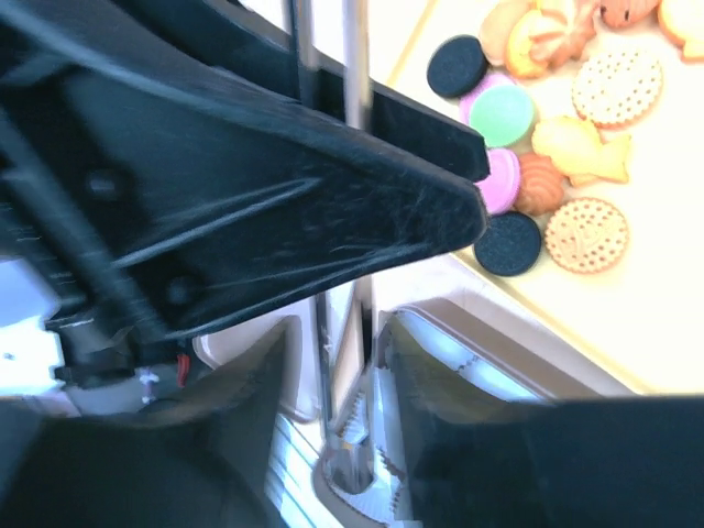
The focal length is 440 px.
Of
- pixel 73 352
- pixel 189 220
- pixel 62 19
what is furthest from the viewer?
pixel 73 352

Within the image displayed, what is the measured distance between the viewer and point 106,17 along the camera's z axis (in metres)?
0.08

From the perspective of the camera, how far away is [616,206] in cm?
27.3

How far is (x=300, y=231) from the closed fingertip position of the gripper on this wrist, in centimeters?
5.7

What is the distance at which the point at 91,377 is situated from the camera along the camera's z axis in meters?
0.42

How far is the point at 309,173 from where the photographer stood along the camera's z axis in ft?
0.30

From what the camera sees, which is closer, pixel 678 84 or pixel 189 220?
pixel 189 220

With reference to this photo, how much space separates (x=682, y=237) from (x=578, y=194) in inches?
2.50

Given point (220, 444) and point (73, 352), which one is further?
point (73, 352)

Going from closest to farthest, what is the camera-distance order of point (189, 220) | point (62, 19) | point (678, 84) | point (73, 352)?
point (62, 19)
point (189, 220)
point (678, 84)
point (73, 352)

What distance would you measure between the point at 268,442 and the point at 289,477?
37.5 centimetres

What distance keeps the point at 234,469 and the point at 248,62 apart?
0.311 ft

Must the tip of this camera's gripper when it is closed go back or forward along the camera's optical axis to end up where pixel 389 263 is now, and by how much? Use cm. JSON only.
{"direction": "back", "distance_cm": 5.0}

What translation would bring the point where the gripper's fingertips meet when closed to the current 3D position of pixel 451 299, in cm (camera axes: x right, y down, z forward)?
(8.2, 0.6, 19.3)

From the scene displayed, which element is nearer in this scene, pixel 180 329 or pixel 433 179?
pixel 433 179

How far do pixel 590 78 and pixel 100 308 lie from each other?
0.30 m

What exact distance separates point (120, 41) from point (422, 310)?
0.825ft

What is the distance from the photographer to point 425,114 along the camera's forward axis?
4.27 inches

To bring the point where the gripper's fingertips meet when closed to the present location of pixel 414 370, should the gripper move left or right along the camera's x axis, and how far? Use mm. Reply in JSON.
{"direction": "right", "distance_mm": 18}

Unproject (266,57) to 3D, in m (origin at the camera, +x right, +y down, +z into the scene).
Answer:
(-0.022, -0.052, 0.108)

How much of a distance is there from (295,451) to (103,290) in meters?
0.38

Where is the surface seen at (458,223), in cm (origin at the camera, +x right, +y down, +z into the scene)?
(2.2, -0.9, 9.2)

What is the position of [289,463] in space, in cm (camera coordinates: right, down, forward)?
(-6.6, 20.1, 44.2)

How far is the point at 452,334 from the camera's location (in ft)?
0.92

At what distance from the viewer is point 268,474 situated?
4.43 inches

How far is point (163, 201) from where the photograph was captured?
3.92 inches

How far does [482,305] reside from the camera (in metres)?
0.33
